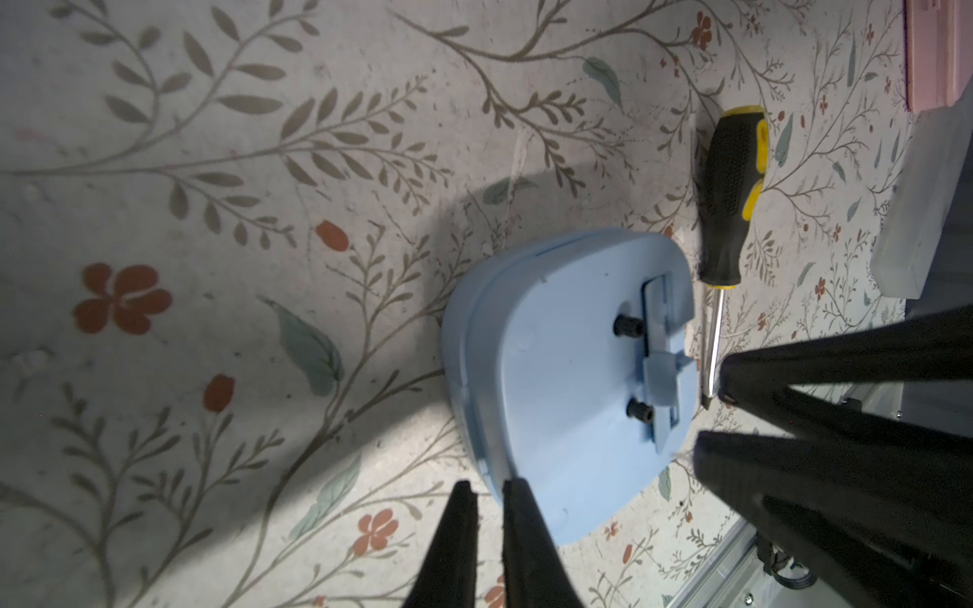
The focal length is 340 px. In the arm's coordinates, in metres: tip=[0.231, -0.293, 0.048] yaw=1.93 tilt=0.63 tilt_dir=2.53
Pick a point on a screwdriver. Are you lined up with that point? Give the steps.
Screwdriver: at (741, 138)
Where the gripper would land if it went straight down: (438, 442)
Offset right in the picture ≈ 0.143 m
Offset up in the picture ≈ 0.113 m
Picture right, in the arm's axes = (cos(yaw), sin(yaw)) = (cos(1.93), sin(1.93)) = (-0.352, 0.936)
Picture up, in the arm's axes = (-sin(yaw), cos(yaw)) = (-0.936, -0.352)
Move = offset right × picture right + offset up × picture up = 0.143 × (-0.352, 0.936) + 0.113 × (-0.936, -0.352) = (-0.156, 0.094) m
Goal = tip + move = (0.231, -0.293) + (-0.156, 0.094) = (0.075, -0.199) m
Length of the move = √((-0.156)² + 0.094²) = 0.182 m
Lined up (within 0.02 m)? 0.182 ≥ 0.02, so no
